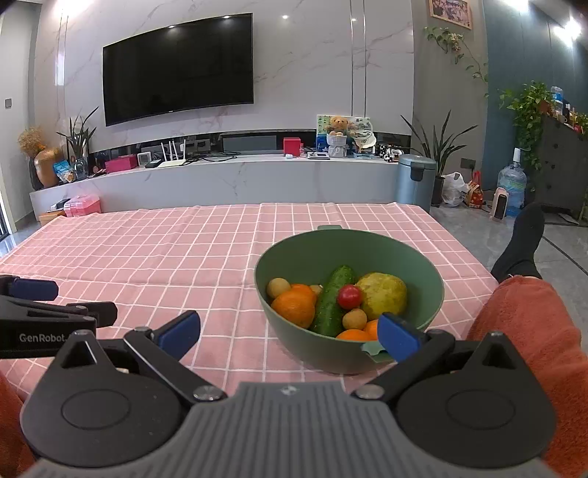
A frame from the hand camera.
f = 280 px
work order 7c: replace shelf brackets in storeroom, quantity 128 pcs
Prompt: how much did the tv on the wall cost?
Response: can't tell from the photo

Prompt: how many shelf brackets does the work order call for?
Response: it calls for 128 pcs.

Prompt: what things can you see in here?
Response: a tv, a checked table cover, a bowl of produce, plants, a water bottle and robot grippers

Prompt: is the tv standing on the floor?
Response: no, it's up on the wall

Prompt: Is the low TV bench seen at (239,177) nearer to the camera than the object seen at (349,296), or the other way round?
Response: The object seen at (349,296).

